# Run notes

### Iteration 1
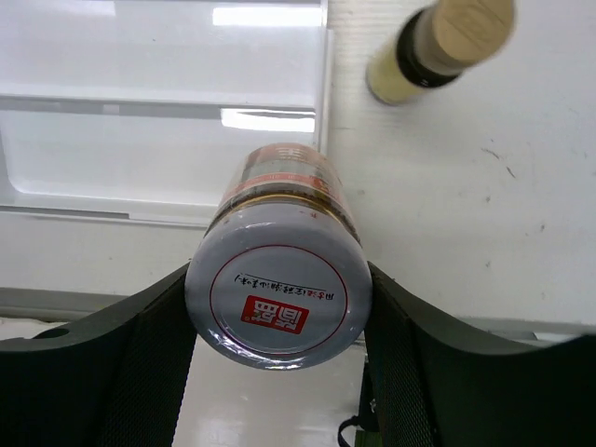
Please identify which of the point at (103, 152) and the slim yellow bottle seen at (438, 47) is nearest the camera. the slim yellow bottle seen at (438, 47)
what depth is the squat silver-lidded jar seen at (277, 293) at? 11.6 centimetres
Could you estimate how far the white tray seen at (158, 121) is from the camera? 28.3 centimetres

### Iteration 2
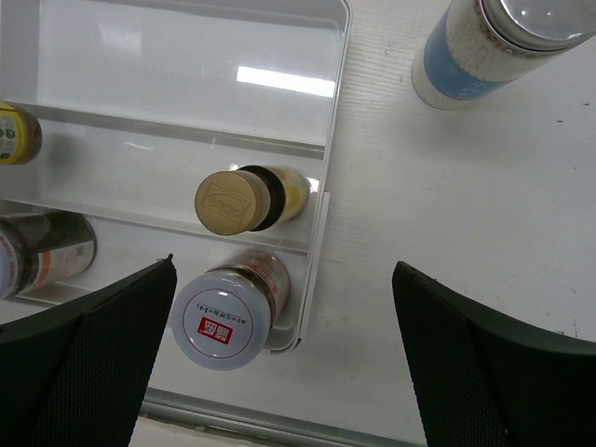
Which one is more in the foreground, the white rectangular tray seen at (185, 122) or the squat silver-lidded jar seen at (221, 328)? the squat silver-lidded jar
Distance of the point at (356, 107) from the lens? 29.5 centimetres

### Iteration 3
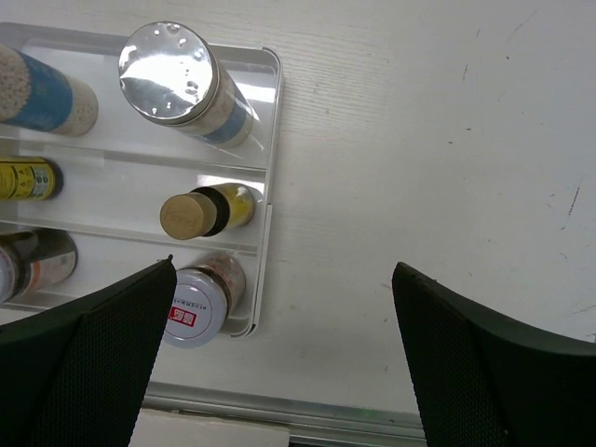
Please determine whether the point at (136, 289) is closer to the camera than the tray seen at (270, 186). yep
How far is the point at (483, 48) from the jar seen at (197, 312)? 36.0 centimetres
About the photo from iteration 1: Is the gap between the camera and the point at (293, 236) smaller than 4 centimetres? nope
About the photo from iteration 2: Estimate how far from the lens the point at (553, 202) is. 29.0 centimetres
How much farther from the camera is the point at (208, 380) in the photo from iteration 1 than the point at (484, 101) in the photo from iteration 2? 6.6 centimetres
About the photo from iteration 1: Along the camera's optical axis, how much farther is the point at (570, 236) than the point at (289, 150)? 11.9 centimetres
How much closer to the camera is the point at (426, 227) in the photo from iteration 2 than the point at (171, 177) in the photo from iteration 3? 6.5 centimetres
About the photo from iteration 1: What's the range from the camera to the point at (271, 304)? 11.8 centimetres
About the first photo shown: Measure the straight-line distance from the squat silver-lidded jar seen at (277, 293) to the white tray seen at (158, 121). 22.2 centimetres
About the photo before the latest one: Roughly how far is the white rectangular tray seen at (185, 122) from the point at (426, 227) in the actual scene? 22.0 centimetres
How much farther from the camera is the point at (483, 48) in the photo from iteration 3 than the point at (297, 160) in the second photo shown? 5.2 centimetres
